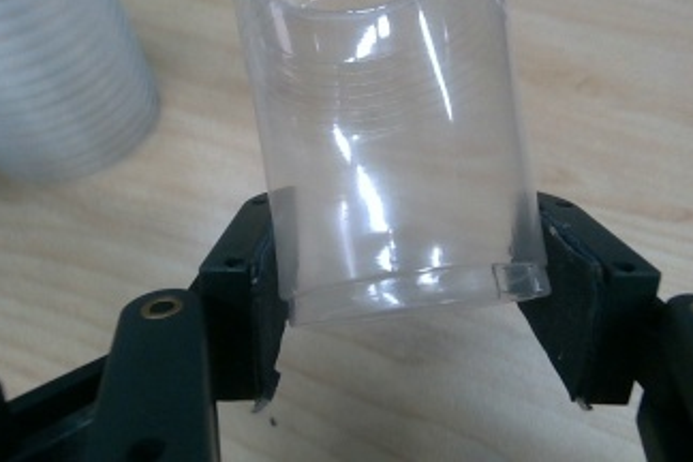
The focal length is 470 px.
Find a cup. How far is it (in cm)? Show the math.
Pixel: (373, 24)
Endpoints: (262, 140), (514, 102)
Size in the image = sqrt((514 - 262)^2 + (140 - 102)^2) = 255 px
Physical size: about 4.5 cm
Depth = focal length * physical size / size in the image = 470 * 4.5 / 255 = 8.3 cm
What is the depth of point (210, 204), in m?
0.176
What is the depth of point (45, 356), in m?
0.143
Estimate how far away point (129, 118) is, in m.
0.178
